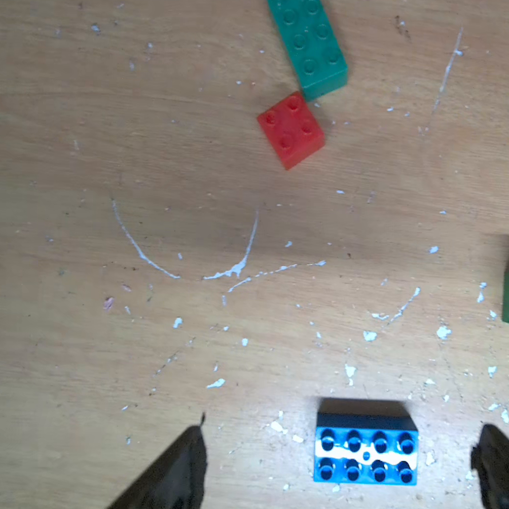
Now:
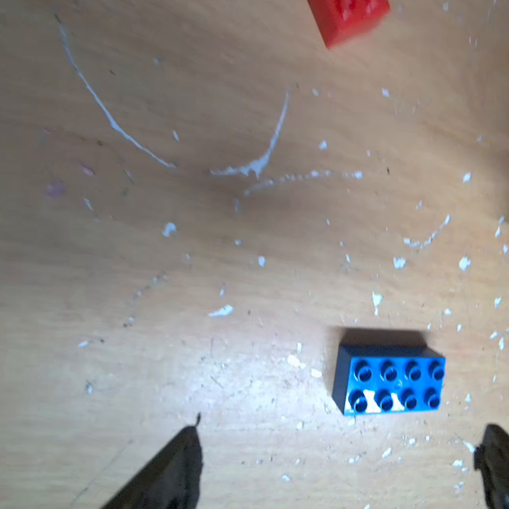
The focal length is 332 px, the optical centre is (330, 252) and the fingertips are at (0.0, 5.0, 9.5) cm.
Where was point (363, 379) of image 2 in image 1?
[326, 448]
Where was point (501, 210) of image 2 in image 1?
[480, 276]
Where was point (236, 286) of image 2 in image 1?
[226, 363]
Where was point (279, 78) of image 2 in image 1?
[250, 201]
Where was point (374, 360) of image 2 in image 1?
[339, 430]
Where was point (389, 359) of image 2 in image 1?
[355, 430]
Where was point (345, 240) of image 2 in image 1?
[314, 319]
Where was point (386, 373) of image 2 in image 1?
[350, 444]
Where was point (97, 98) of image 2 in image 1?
[133, 241]
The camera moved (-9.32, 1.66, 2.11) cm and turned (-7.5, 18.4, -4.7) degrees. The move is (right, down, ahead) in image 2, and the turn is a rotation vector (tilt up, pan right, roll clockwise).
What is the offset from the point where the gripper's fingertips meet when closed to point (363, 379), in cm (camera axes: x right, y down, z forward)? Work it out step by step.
Match in image 1: (326, 448)
Lens distortion: small
Corrected for the turn = (326, 448) rotated by (7.5, -18.4, 4.7) degrees = (204, 398)
Parallax in x = 204 - 363 = -159 px
Pixels from centre = 204 - 330 = -126 px
Depth = (focal length · move right - pixels from centre · move ahead) / parallax = (332 · (-9.32) - (-126) · 2.11) / (-159) = (-3094.24 - (-265.86)) / (-159) = -2828.38 / (-159) = 17.8 cm
Right of the camera ≈ 1.7 cm
Down from the camera ≈ 6.4 cm
Offset = (right, down, depth) - fingertips = (1.7, 6.4, 17.8) - (0.0, 5.0, 9.5) = (1.7, 1.4, 8.3) cm
Between the fingers? no
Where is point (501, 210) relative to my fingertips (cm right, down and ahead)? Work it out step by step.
Match in image 1: (480, 276)
Lens distortion: small
Corrected for the turn = (480, 276) rotated by (7.5, -18.4, 4.7) degrees = (364, 239)
Parallax in x = 364 - 501 = -137 px
Pixels from centre = 364 - 330 = 34 px
Depth = (focal length · move right - pixels from centre · move ahead) / parallax = (332 · (-9.32) - 34 · 2.11) / (-137) = (-3094.24 - 71.74) / (-137) = -3165.98 / (-137) = 23.1 cm
Right of the camera ≈ 11.9 cm
Down from the camera ≈ -2.7 cm
Offset = (right, down, depth) - fingertips = (11.9, -2.7, 23.1) - (0.0, 5.0, 9.5) = (11.9, -7.7, 13.6) cm
Between the fingers? no
